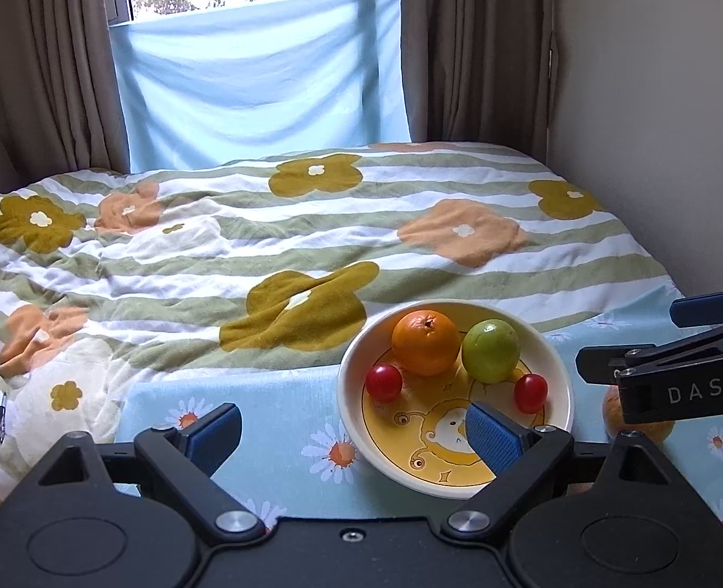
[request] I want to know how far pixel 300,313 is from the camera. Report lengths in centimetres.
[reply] Around 66.3 cm.
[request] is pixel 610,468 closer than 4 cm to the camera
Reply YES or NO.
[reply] NO.
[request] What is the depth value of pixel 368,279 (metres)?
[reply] It's about 0.712 m away.
